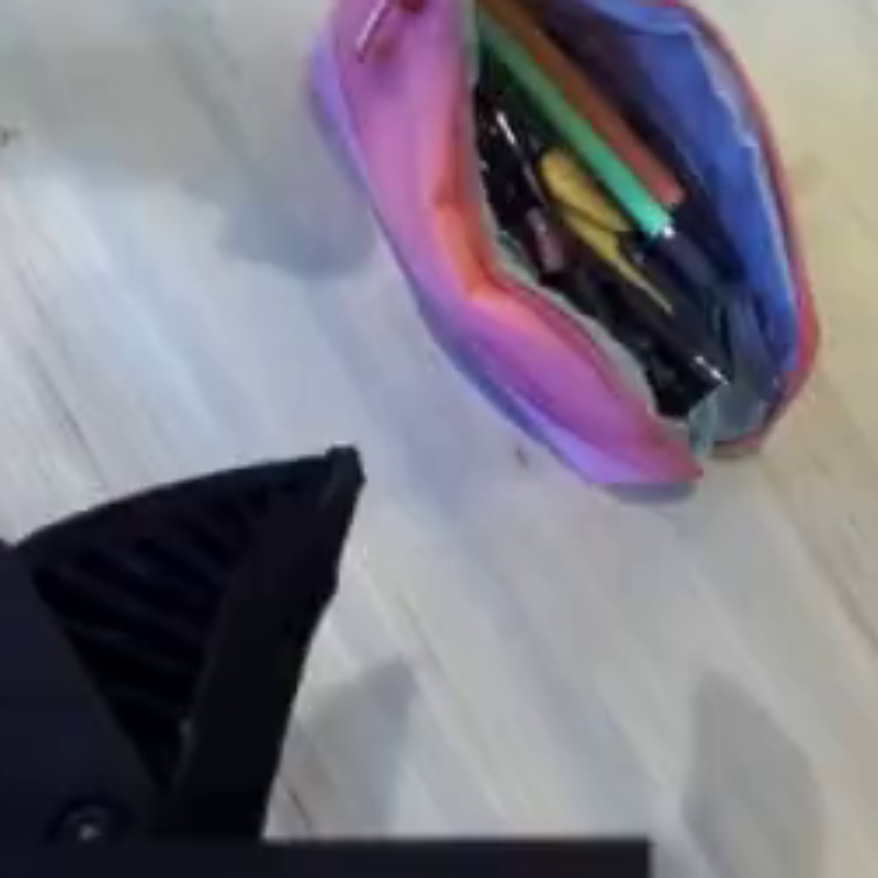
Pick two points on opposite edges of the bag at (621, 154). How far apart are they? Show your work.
Real size ≈ 12.6 cm
Endpoints: (404, 265), (750, 89)
Size in the image = √((750 − 404)² + (265 − 89)²) = 388 px
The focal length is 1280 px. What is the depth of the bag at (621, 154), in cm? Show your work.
Depth = focal length × real size ÷ size in the image = 1280 × 12.6 ÷ 388 = 41.6 cm
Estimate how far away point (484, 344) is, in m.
0.417
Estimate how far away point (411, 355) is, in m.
0.470
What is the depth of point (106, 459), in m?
0.441
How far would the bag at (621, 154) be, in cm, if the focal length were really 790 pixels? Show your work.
Depth = focal length × real size ÷ size in the image = 790 × 12.6 ÷ 388 = 25.7 cm
